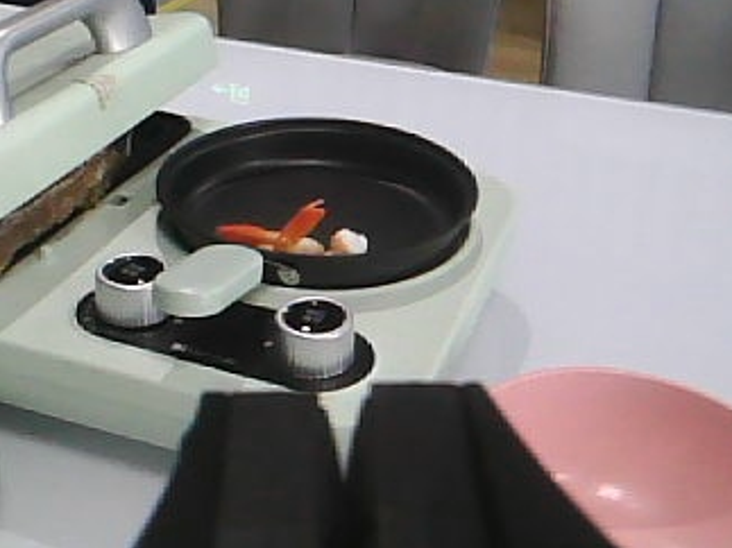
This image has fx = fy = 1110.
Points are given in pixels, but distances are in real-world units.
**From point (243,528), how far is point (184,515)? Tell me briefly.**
roughly 0.5 cm

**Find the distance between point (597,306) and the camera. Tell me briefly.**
I'd say 62.5 cm.

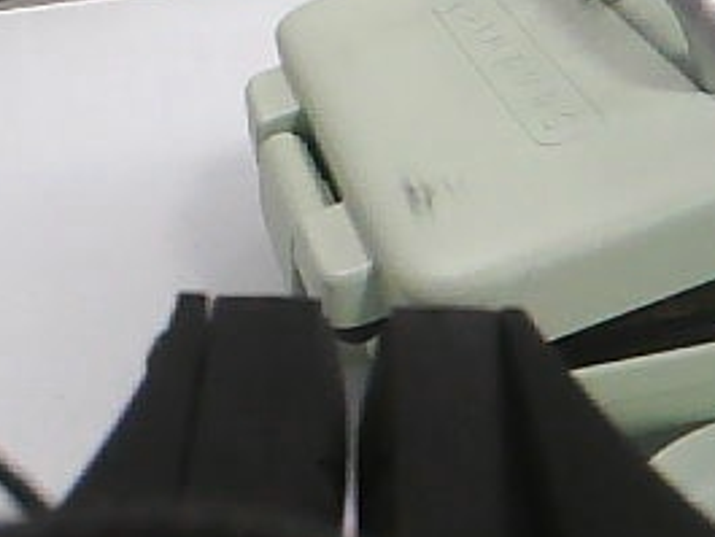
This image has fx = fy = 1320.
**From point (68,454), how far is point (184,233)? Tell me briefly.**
roughly 15.6 cm

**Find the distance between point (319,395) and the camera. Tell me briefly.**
I'd say 10.1 cm.

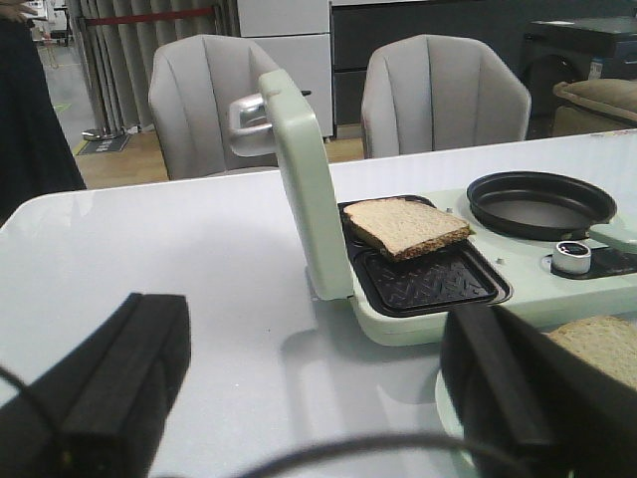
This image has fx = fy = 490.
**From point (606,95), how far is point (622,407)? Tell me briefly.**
roughly 187.4 cm

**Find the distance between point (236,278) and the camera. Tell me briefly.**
I'd say 60.8 cm.

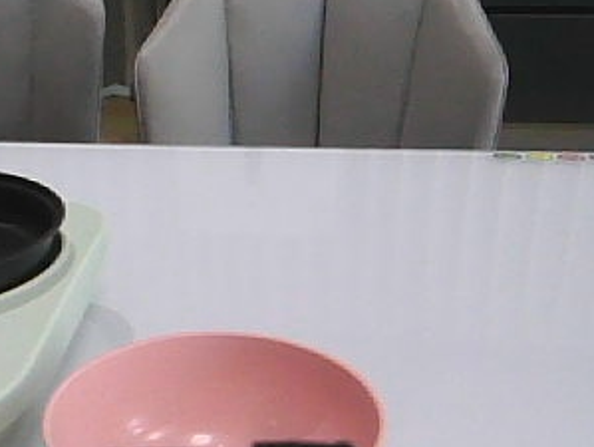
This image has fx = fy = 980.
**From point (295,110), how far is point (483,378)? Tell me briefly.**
roughly 86.7 cm

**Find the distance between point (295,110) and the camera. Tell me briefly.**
I'd say 135.5 cm.

